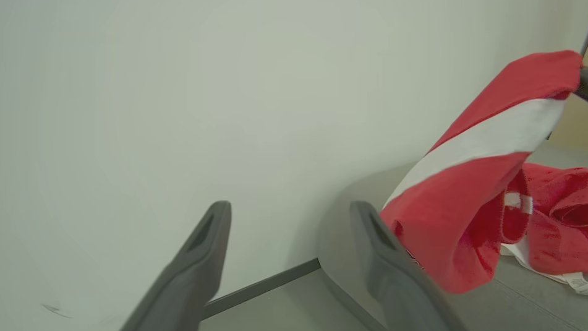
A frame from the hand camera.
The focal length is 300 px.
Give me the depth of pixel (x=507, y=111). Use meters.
about 0.207 m
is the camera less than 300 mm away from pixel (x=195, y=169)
nope
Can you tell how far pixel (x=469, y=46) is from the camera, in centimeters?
about 89.6 cm
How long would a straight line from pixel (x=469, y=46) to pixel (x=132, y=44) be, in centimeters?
about 91.0 cm
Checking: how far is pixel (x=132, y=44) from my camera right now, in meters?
about 0.425 m
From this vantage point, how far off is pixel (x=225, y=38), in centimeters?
about 49.4 cm
